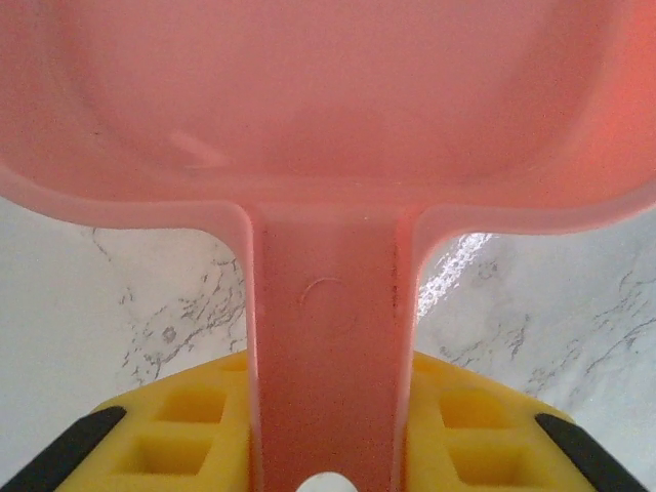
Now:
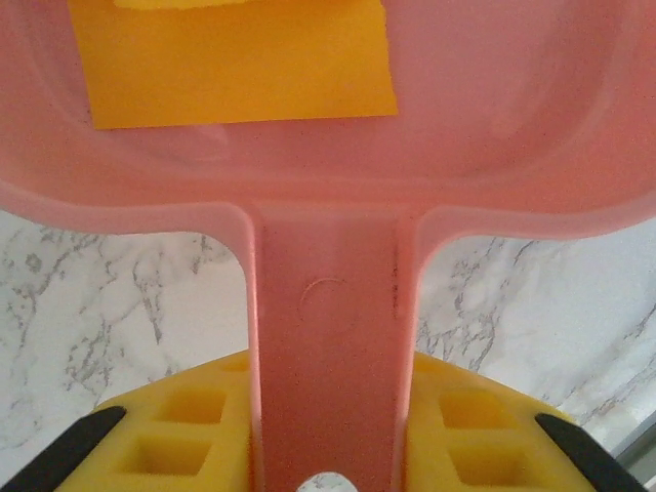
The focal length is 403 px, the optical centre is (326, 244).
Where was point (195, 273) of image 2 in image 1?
hidden
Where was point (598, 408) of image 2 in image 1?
out of view
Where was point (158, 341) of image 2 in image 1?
hidden
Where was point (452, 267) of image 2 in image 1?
[530, 372]
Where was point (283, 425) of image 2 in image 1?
moved
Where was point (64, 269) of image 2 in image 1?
[193, 342]
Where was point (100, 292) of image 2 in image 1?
hidden
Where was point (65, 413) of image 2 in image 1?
hidden
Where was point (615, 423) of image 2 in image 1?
out of view
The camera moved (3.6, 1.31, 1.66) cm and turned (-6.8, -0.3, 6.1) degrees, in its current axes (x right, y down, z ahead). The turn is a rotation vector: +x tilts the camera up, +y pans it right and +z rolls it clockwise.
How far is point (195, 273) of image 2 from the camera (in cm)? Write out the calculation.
Same point in image 1: hidden, so can't triangulate
Depth by eye ≈ 11.8 cm
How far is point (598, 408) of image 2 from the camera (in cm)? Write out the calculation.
Same point in image 1: out of view, so can't triangulate
Depth by eye ≈ 16.3 cm
